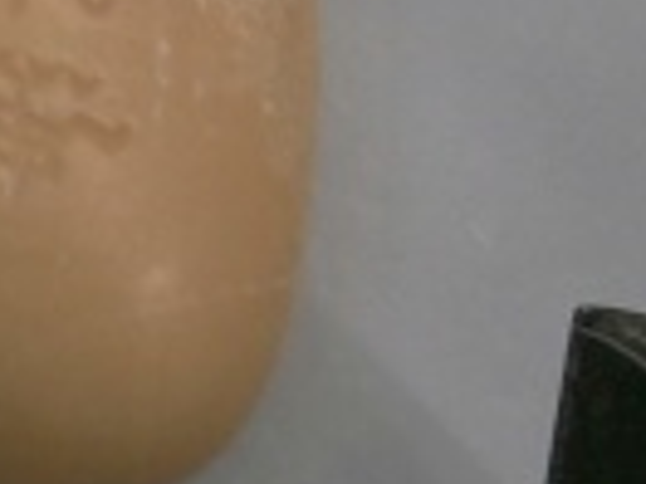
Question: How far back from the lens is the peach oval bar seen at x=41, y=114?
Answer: ~0.10 meters.

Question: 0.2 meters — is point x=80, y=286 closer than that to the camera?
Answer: Yes.

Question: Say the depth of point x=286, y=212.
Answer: ~0.11 meters.

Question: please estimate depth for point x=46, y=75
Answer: ~0.10 meters.

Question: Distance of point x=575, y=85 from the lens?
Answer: ~0.14 meters.

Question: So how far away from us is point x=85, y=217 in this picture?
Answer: ~0.10 meters.

